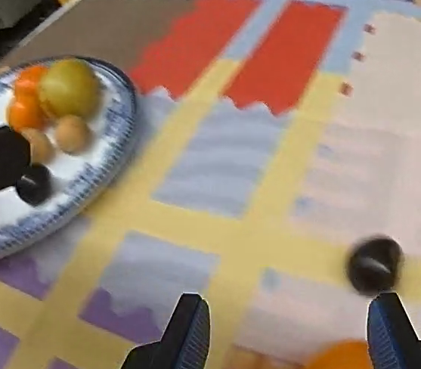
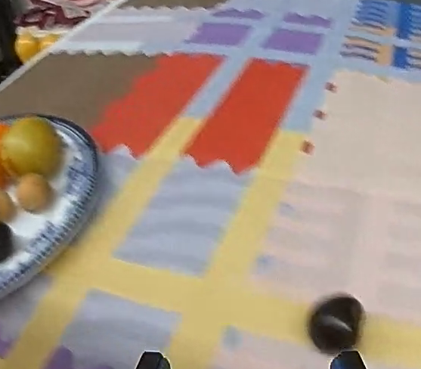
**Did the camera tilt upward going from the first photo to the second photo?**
yes

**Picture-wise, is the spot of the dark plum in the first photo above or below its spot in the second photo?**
above

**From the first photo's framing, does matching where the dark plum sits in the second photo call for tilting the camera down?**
no

